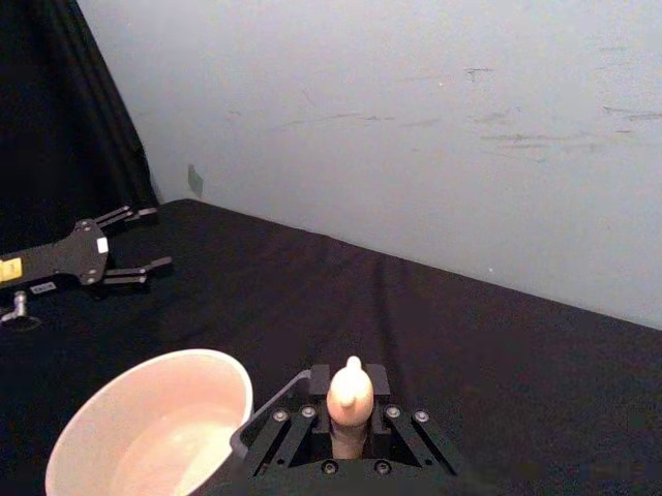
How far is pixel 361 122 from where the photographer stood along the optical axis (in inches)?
18.57

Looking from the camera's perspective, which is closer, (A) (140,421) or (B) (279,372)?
(A) (140,421)

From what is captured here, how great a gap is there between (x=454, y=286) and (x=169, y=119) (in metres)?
0.634

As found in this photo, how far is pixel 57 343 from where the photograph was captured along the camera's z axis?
490mm

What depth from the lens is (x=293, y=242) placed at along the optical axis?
608mm

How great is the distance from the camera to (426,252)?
19.57 inches

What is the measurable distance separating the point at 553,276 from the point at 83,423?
42.0 centimetres

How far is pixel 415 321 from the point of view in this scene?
1.356 feet

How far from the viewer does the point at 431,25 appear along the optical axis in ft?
1.197

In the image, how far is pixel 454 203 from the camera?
1.438ft

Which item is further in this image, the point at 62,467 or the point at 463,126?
the point at 463,126

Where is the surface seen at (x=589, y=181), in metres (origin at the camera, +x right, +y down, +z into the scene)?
(0.217, -0.056, 0.337)

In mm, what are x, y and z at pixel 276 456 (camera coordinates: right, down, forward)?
(-15, 59, 114)

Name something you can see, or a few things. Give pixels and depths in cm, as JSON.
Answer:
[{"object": "knob", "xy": [351, 395], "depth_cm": 13.3}]

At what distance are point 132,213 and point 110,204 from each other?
2.046ft

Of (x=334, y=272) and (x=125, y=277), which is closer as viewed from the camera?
(x=125, y=277)

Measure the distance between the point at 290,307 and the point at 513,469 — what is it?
277 mm

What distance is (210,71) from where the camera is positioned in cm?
62.4
